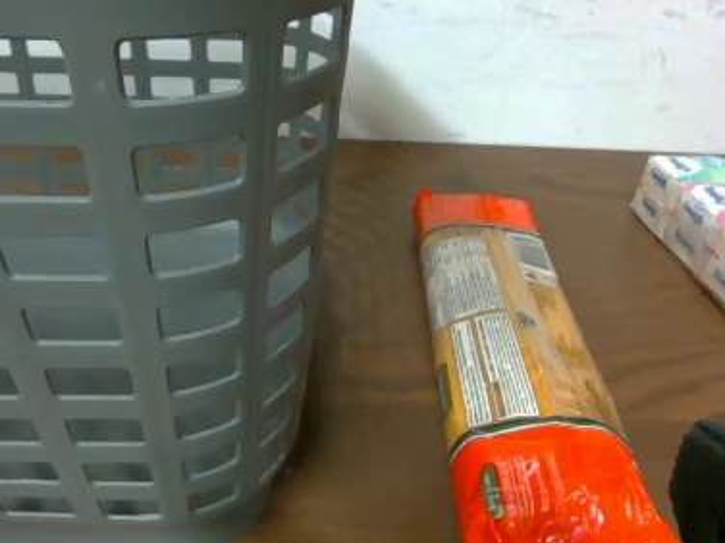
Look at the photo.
- range the orange packet located at (533, 391) to the surface at (355, 278) (mm): 165
- depth to the orange packet located at (533, 391) (mm): 296
- dist the surface at (380, 199) to the surface at (546, 488) (mm): 311
- straight-line distance the surface at (309, 287) to the surface at (450, 353) (mm): 137
